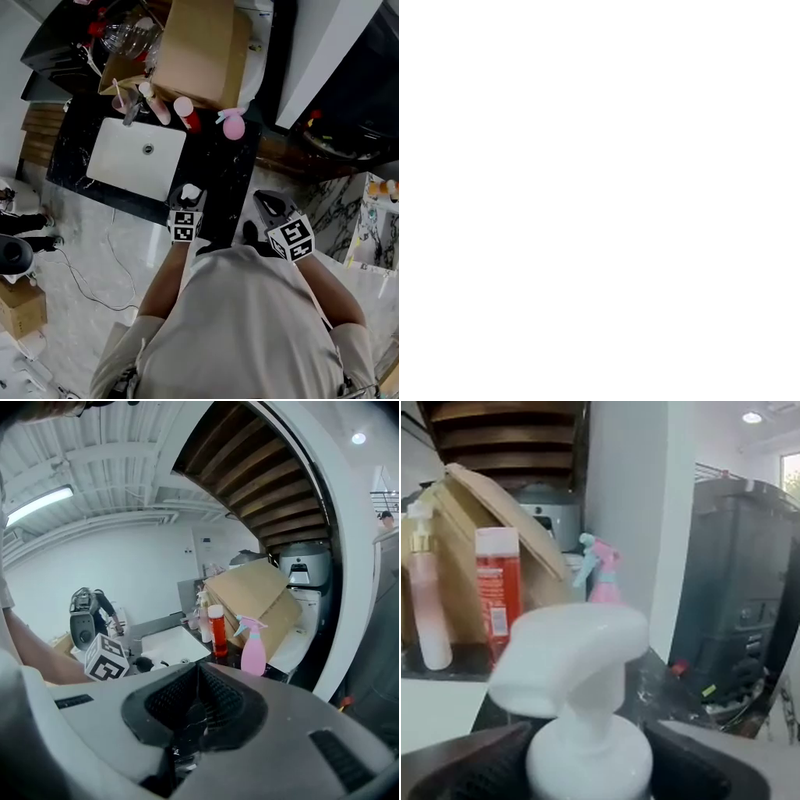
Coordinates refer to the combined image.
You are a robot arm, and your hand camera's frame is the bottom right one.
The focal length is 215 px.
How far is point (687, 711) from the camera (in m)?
0.256
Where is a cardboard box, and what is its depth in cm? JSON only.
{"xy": [466, 523], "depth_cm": 29.8}
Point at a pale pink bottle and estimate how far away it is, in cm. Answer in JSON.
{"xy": [430, 609], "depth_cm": 29.3}
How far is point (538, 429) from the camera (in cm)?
148.2
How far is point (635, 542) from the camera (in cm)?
80.5
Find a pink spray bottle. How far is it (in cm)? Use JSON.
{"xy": [605, 573], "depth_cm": 32.8}
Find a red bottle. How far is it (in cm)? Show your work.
Pixel: (497, 591)
Opposite edges: (480, 593), (520, 591)
Size in pixels = sqrt((520 - 480)^2 + (593 - 591)^2) = 40 px
True size ≈ 5.4 cm
Distance from the camera = focal length * true size / size in pixels = 215 * 5.4 / 40 = 29.0 cm
